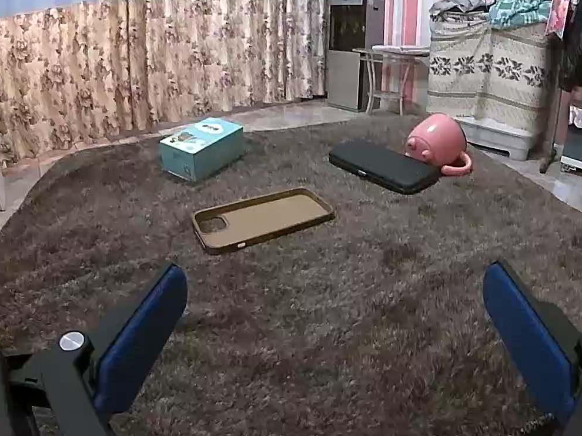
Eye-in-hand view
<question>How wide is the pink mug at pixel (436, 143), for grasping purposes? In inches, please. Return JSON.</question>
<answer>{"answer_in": 4}</answer>
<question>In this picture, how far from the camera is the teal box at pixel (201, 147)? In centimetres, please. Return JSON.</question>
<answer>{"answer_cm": 46}</answer>
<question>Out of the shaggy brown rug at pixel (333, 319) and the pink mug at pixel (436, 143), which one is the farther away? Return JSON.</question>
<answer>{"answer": "pink mug"}</answer>
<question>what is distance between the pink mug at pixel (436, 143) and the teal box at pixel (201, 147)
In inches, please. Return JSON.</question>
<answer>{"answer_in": 13}</answer>
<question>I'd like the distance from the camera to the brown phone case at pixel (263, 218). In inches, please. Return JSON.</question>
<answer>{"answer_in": 16}</answer>
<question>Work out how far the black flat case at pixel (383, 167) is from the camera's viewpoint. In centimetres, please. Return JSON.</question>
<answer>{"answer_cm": 51}</answer>
